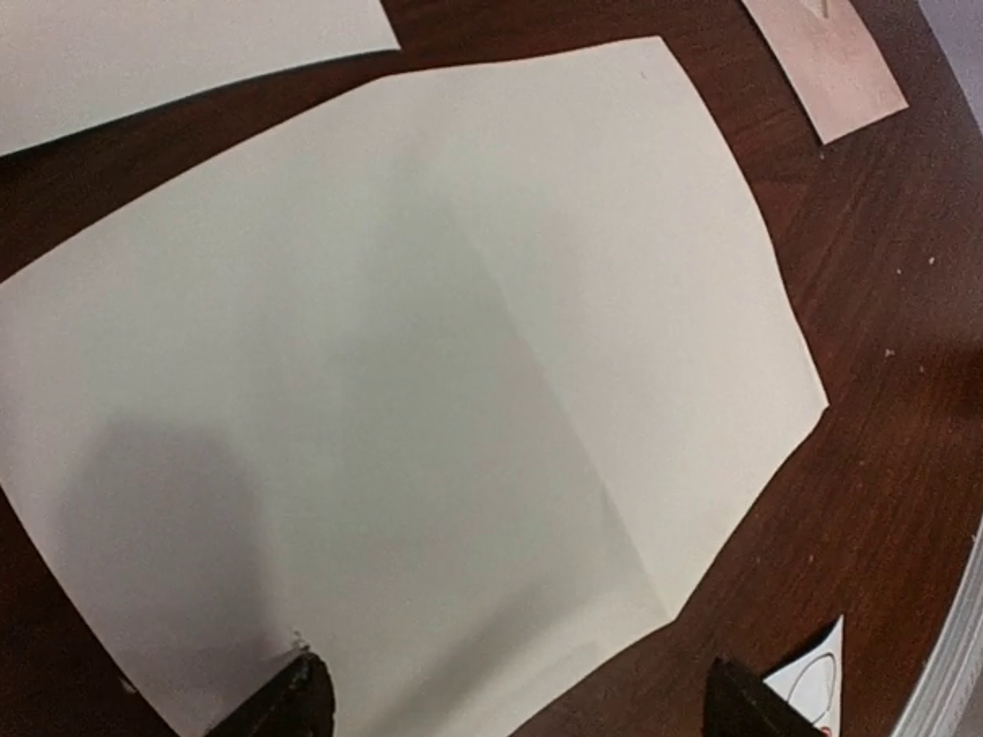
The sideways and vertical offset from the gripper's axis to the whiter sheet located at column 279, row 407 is 4.5 cm to the left and 4.7 cm up.
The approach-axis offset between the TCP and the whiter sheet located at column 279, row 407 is 2.4 cm.
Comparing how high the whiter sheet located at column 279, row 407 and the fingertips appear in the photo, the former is higher.
